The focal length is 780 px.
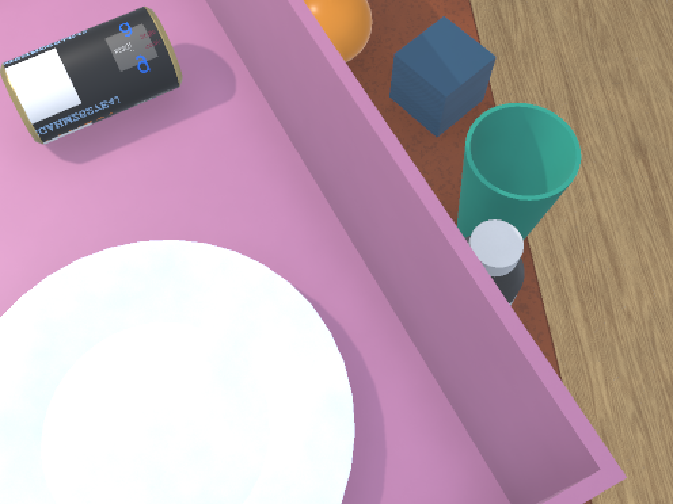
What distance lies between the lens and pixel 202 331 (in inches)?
21.14

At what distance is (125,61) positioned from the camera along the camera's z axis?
56.7cm

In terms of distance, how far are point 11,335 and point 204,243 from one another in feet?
0.471

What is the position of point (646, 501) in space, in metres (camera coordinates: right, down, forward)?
(0.463, 0.374, 1.180)

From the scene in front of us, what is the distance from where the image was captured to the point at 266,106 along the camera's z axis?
62.1 centimetres

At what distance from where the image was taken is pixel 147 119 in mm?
615

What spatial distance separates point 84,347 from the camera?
0.530m

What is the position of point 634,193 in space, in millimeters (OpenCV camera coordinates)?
(530, -106, 1402)

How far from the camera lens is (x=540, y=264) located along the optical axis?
1341mm

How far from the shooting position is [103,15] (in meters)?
0.660

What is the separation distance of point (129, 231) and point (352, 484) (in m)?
0.244

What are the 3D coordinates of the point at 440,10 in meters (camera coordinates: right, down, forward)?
(0.089, -0.208, 0.668)

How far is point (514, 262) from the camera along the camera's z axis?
1.433ft

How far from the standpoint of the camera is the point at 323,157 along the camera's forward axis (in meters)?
0.538

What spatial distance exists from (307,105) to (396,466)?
24.4 centimetres
